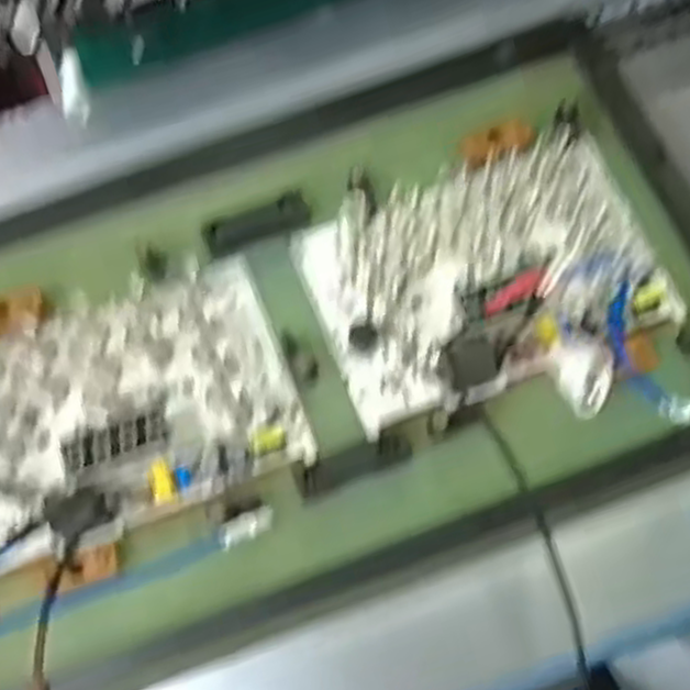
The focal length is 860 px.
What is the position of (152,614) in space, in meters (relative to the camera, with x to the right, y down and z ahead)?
(-0.070, 0.097, 0.305)

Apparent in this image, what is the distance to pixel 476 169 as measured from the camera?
0.365 meters

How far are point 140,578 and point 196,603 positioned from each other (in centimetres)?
2.3

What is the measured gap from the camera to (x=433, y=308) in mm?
354

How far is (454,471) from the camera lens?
1.071 ft

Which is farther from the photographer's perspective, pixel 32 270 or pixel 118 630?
pixel 32 270

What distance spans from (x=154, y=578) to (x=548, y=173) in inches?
8.89

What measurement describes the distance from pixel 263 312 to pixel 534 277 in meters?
0.114

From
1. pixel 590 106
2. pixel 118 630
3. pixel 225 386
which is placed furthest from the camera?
pixel 590 106

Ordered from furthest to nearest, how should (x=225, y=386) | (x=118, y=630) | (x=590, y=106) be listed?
(x=590, y=106) → (x=225, y=386) → (x=118, y=630)

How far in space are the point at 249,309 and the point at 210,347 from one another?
2.3 cm

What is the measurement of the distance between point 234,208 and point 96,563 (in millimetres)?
156

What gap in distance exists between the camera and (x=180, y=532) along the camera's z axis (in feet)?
1.050

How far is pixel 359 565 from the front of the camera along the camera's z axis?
0.333 meters

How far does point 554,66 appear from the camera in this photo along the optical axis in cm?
39.2

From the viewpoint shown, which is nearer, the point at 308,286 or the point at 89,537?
the point at 89,537

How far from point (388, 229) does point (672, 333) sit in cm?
12.3

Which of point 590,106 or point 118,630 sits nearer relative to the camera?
point 118,630

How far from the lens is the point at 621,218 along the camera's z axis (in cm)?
36.8

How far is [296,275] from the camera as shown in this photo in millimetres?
362

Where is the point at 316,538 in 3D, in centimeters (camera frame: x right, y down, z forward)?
(-1.1, 7.4, 32.3)

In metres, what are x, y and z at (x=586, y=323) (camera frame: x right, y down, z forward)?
(0.096, -0.008, 0.343)

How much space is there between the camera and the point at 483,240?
360 mm
